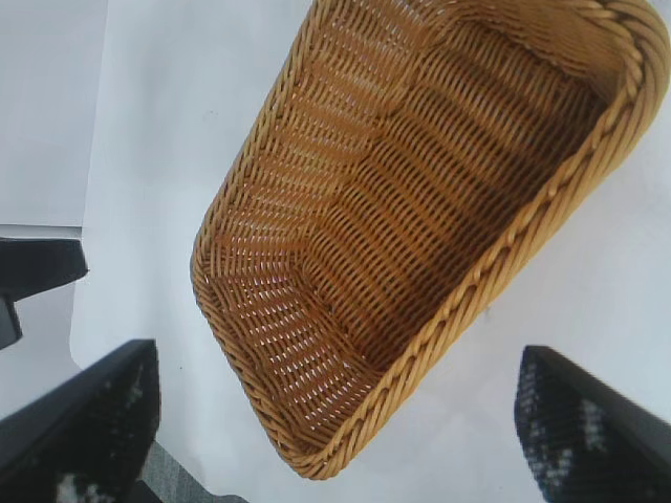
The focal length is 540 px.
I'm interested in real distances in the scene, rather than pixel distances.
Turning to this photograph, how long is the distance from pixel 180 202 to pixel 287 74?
10.56 inches

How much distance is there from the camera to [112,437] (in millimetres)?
98

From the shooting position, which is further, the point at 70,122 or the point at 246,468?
the point at 70,122

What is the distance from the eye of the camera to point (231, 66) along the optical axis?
0.490 meters

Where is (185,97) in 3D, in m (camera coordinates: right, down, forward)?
(-0.160, -0.146, 0.539)

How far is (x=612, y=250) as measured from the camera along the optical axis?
275 mm

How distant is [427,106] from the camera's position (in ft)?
1.138

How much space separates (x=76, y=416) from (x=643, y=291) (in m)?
0.260

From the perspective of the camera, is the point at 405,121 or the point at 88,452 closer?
the point at 88,452

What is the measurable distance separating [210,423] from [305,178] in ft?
0.909

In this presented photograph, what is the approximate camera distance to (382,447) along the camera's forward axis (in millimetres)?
370

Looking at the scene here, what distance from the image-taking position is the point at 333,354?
0.363 metres

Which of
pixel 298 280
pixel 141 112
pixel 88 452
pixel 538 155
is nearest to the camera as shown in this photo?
pixel 88 452

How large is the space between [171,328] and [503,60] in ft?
1.354

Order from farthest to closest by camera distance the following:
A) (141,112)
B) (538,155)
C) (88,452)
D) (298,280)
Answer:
(141,112), (298,280), (538,155), (88,452)

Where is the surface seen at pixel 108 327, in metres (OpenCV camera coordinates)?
(-0.283, 0.101, 0.645)

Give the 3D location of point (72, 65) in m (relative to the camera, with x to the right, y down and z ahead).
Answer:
(-0.328, -0.215, 0.651)

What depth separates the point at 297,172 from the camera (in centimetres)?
36.0

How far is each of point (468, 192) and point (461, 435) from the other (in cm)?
14.8

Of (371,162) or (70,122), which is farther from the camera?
(70,122)

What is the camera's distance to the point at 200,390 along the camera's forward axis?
1.708ft

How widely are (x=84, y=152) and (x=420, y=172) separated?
0.515 metres

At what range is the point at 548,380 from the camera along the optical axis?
10.7 cm
